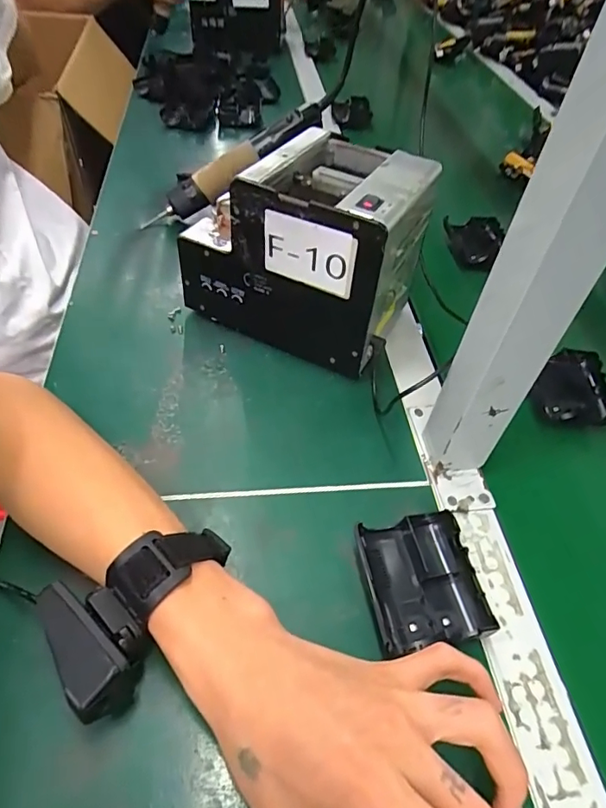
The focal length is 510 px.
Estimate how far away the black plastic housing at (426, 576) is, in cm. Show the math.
Endpoints: (415, 514), (452, 645)
True span ≈ 8.6 cm
Apparent span = √((452 - 415)² + (645 - 514)²) = 136 px
Depth = focal length · true span / apparent span = 510 · 8.6 / 136 = 32.2 cm
